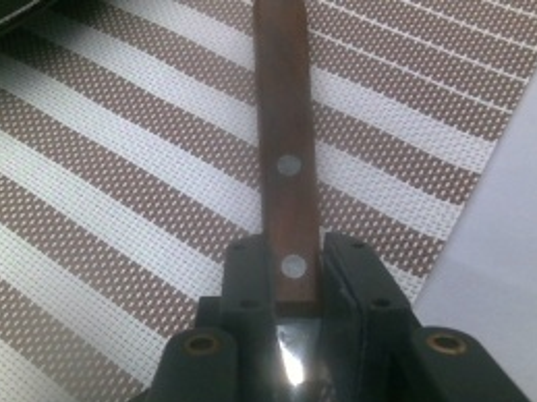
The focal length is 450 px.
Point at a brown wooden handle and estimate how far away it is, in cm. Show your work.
Pixel: (289, 199)
Edges: (260, 159), (313, 156)
Size in pixels = sqrt((313 - 260)^2 + (159 - 156)^2) = 53 px
True size: about 1.2 cm
Depth = focal length * true size / size in pixels = 450 * 1.2 / 53 = 10.2 cm
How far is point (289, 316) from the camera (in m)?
0.090
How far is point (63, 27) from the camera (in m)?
0.146
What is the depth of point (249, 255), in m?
0.086
